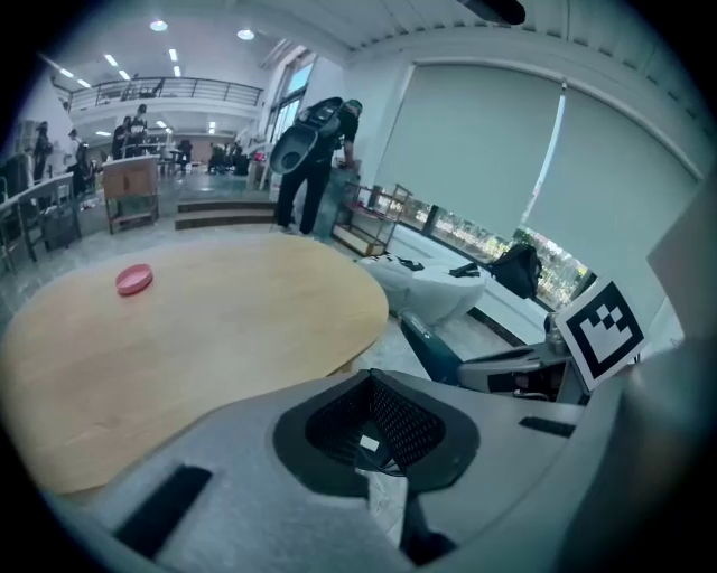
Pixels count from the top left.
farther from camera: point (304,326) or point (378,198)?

Point (378,198)

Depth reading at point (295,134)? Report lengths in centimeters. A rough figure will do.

102 centimetres

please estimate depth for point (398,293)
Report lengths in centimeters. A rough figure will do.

88 centimetres

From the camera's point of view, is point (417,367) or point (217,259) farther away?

Point (417,367)

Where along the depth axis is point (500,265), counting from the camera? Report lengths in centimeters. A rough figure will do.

131 centimetres

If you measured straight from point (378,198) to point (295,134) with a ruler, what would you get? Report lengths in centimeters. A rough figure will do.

130 centimetres

